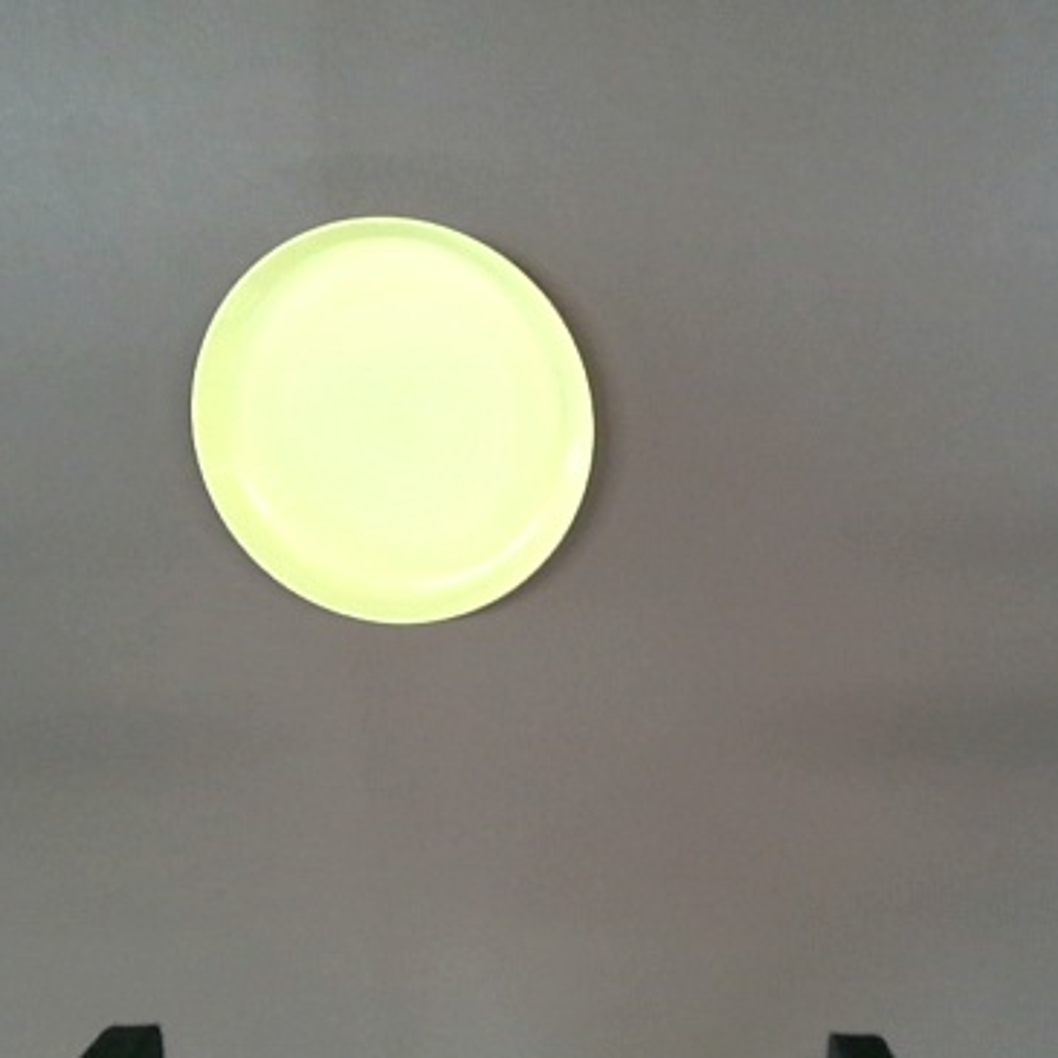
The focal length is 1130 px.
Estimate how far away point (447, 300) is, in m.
0.507
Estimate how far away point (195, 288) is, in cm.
51.2
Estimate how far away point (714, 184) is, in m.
0.490
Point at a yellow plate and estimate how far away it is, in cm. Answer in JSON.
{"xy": [389, 381], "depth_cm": 52.1}
